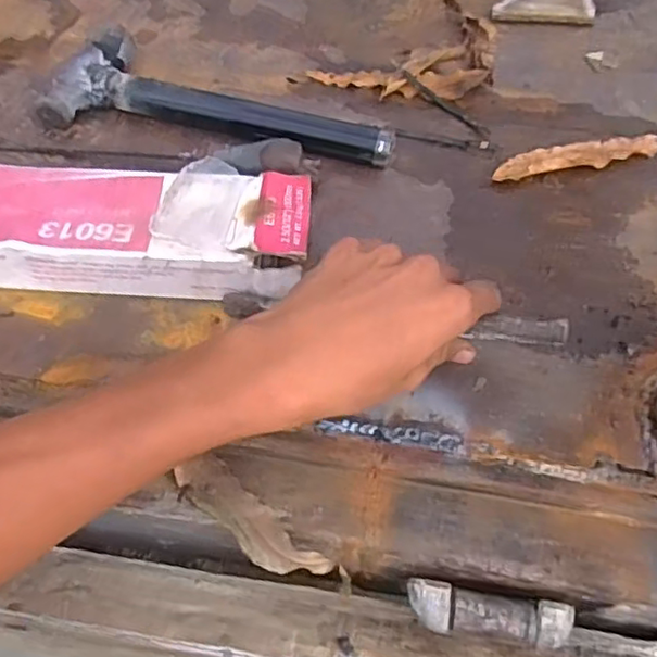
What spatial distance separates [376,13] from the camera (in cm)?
61.9

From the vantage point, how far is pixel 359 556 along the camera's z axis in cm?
40.8

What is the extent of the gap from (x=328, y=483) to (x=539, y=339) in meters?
0.141

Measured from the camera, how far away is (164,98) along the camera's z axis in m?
0.505

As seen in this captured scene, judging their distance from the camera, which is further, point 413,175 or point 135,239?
point 413,175

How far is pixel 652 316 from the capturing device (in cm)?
45.0

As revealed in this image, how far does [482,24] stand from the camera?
0.602 m

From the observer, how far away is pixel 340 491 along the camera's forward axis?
402 millimetres

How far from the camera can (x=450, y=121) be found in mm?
539

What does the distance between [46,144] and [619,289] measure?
42.2 cm

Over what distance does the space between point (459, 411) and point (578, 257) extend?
146 mm

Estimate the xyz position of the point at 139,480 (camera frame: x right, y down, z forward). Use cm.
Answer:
(-8.2, 6.5, 29.9)

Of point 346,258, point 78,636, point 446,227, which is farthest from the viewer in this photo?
point 446,227

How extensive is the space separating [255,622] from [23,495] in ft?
0.570

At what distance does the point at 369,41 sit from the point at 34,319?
37.3 centimetres

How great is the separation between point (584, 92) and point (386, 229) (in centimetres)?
22.8

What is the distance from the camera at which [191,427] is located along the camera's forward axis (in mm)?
299

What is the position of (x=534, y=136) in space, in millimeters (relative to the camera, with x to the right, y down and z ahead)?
(160, -150, 536)

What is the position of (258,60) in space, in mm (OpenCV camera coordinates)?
(-59, -229, 568)

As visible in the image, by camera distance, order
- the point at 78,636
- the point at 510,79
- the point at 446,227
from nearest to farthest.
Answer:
the point at 78,636, the point at 446,227, the point at 510,79

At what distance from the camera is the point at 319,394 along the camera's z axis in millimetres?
309

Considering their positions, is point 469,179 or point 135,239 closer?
point 135,239
